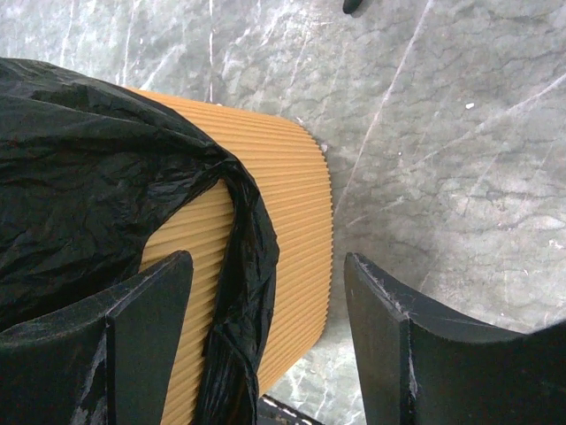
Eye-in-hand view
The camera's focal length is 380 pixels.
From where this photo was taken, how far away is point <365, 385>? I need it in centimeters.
11.4
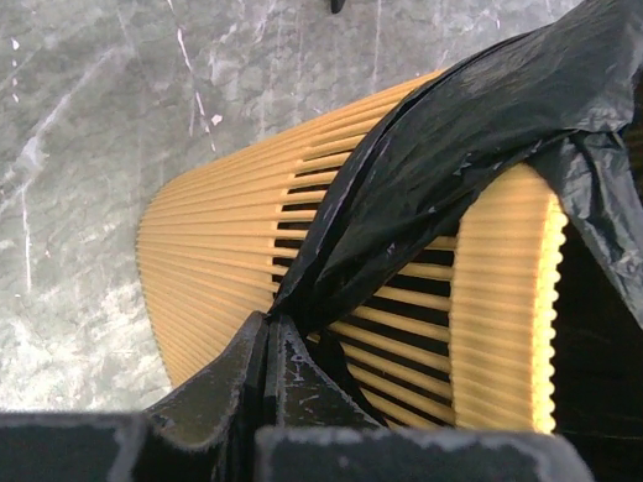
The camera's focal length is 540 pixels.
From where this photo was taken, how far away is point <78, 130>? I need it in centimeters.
31.8
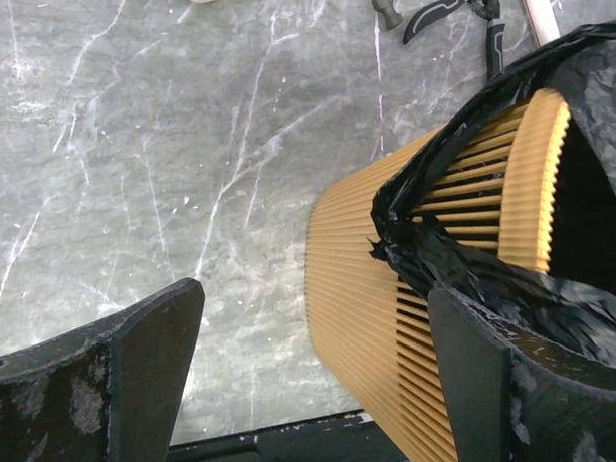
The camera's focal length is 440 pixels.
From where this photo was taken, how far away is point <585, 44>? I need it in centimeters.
13.1
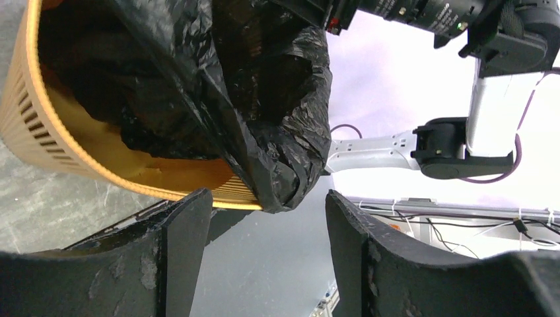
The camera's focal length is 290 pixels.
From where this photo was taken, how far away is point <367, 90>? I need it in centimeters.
82.0
